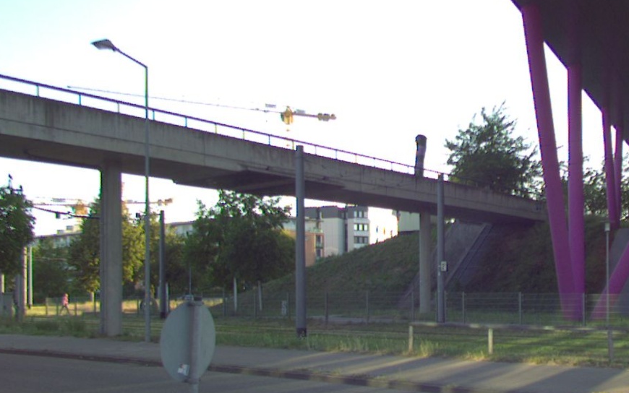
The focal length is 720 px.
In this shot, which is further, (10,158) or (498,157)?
(498,157)

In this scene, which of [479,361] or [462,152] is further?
[462,152]

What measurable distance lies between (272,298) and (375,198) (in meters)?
20.0

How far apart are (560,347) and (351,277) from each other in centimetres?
3118

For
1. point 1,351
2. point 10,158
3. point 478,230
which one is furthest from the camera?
point 478,230

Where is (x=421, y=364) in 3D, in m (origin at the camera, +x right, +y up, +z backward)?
(2.23, -3.38, -14.58)

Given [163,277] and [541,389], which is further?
[163,277]

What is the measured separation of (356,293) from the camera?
4747 centimetres

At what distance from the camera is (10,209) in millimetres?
32932

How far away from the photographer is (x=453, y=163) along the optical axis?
5532cm

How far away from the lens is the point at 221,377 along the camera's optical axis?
14111mm

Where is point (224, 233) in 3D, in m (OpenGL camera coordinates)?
(-5.28, -2.25, -44.15)

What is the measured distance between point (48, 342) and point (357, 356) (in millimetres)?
12765

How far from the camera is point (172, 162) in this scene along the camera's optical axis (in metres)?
26.0

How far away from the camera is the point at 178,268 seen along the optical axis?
48.6 meters

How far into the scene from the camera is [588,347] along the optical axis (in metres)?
18.9

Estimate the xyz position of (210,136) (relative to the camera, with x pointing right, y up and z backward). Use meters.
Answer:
(-3.70, 2.05, -27.33)

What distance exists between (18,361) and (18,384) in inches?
235

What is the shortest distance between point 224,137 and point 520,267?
2014 cm

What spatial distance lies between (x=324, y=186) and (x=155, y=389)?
19.1m

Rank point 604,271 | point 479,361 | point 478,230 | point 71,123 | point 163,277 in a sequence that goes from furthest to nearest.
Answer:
point 478,230 > point 163,277 > point 604,271 > point 71,123 > point 479,361

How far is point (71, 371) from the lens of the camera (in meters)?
15.6

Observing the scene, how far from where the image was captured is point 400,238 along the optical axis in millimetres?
53705
